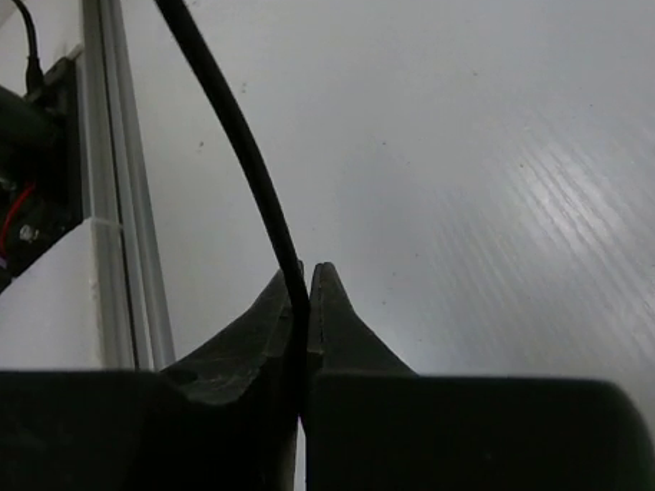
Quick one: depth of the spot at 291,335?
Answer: Close to 3.8 inches.
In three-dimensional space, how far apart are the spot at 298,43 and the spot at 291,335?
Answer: Close to 9.6 inches.
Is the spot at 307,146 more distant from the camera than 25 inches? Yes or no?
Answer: No
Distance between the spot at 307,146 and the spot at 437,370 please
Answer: Best guess: 5.0 inches.
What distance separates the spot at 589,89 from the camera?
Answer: Its depth is about 7.8 inches.
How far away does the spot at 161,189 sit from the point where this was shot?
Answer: Close to 13.0 inches.
